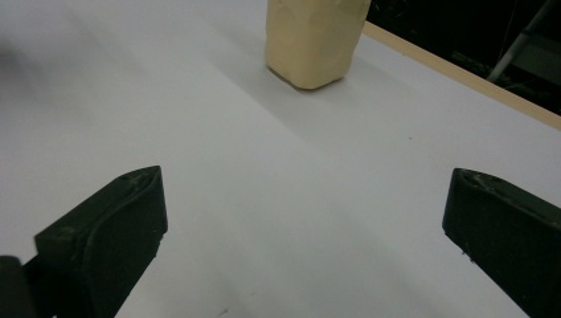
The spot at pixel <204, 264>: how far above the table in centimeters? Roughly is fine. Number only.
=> 0
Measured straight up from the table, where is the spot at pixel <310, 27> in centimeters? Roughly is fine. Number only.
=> 7
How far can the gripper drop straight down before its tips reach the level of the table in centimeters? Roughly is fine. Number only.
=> 9
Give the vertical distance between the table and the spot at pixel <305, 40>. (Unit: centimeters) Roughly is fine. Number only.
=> 6
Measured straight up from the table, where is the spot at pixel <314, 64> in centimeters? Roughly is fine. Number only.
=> 4
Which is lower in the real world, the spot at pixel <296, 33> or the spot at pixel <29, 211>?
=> spot at pixel <29, 211>
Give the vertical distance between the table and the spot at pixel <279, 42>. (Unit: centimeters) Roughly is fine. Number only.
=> 4
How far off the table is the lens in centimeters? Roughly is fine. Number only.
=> 18
